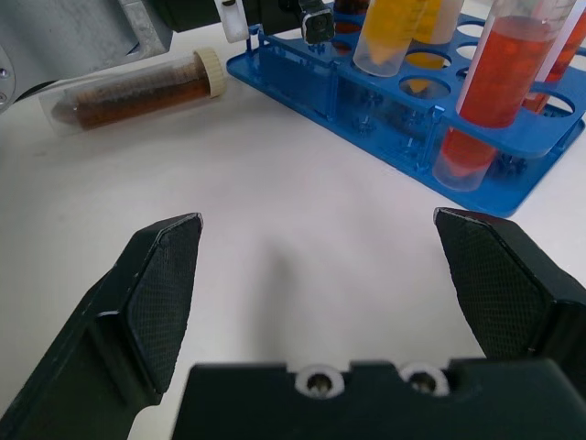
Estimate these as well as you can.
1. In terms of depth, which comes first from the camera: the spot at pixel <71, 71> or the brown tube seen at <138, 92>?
The nearer one is the spot at pixel <71, 71>.
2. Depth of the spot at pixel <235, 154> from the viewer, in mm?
Looks like 220 millimetres.
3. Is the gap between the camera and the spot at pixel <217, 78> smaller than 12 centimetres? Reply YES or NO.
NO.
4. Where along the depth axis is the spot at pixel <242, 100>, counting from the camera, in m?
Roughly 0.262 metres from the viewpoint.
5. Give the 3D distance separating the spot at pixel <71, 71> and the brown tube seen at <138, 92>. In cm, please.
Approximately 9.7 centimetres.
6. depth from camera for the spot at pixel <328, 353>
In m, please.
Maybe 0.139 metres.
